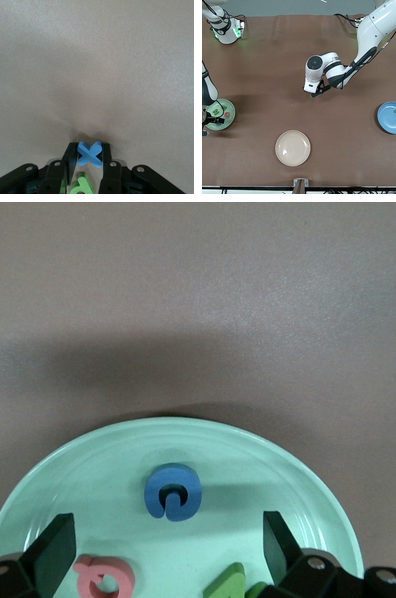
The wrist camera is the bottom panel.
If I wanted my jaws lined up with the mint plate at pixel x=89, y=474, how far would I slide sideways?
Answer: The side offset from the fingertips to the mint plate at pixel x=89, y=474 works out to 4 centimeters to the left.
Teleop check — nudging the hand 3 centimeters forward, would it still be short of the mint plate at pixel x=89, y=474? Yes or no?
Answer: No.
